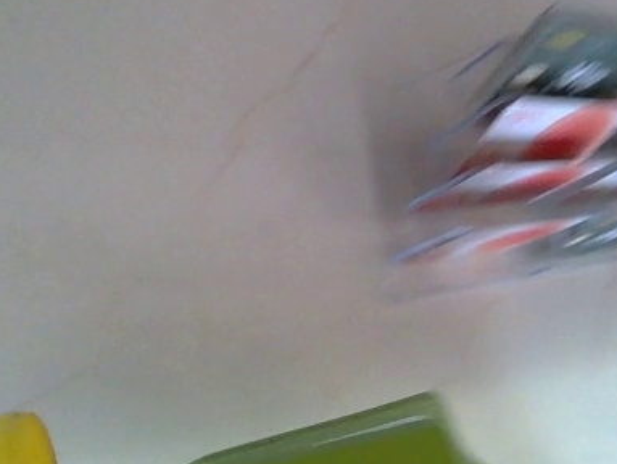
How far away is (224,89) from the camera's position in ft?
0.94

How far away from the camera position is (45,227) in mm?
243

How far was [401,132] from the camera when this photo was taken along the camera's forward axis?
0.33 m

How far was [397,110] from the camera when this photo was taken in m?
0.33

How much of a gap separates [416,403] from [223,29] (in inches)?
7.90

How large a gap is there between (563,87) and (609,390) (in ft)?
0.74

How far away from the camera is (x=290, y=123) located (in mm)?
300

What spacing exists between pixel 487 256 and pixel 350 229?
0.09 metres

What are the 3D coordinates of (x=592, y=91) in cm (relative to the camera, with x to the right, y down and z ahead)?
(12.9, -6.4, 27.7)

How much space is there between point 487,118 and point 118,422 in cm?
18.8

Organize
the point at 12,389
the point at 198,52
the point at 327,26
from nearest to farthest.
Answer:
the point at 12,389 → the point at 198,52 → the point at 327,26

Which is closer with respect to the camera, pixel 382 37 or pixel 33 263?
pixel 33 263

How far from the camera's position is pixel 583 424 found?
37.9 centimetres

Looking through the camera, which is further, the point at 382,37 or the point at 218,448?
the point at 382,37

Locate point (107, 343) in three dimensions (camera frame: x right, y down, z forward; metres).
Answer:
(-0.076, 0.042, 0.250)

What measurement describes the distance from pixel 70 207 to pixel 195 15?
102 millimetres

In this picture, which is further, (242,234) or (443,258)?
(443,258)

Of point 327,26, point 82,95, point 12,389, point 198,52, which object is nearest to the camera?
point 12,389

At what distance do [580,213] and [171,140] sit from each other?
0.21m

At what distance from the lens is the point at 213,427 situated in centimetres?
26.6

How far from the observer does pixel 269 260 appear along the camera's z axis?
28.7 cm

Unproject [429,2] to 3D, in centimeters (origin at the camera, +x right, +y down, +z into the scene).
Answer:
(7.0, -13.2, 35.5)

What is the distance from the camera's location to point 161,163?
0.27 meters
